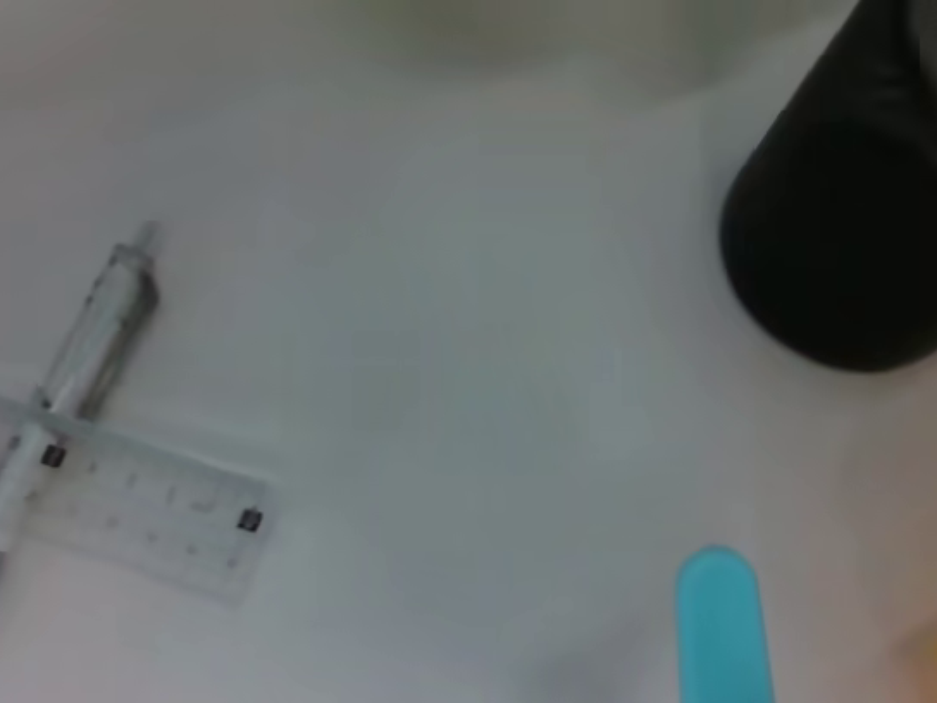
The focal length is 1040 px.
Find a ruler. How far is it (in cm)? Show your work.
Pixel: (171, 516)
Edges: (68, 547), (106, 429)
Apparent size = √((106 − 68)² + (547 − 429)²) = 124 px
True size ≈ 2.9 cm
Distance from the camera = focal length × true size ÷ apparent size = 1040 × 2.9 ÷ 124 = 24.3 cm
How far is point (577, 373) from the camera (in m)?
0.289
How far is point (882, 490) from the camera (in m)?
0.292
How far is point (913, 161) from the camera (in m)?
0.224
